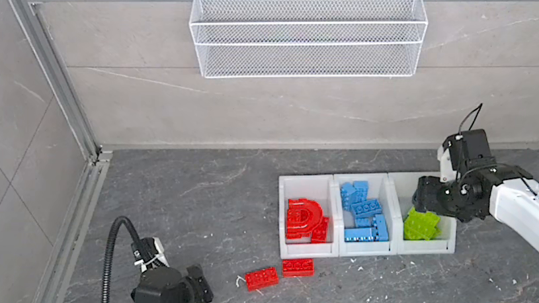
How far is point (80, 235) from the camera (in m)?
1.085
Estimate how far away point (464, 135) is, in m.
0.777
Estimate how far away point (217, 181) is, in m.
1.162
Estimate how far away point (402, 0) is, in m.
0.939
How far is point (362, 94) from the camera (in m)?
1.161
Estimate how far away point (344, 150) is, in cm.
122.6
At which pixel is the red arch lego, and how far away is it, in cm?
(305, 219), 103.5 cm
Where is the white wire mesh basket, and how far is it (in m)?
(271, 26), 0.925 m
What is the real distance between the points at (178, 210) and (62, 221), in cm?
29.2
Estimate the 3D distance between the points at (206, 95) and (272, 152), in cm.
21.5
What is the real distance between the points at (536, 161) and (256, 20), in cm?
79.4
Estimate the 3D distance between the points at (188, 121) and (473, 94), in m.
0.696
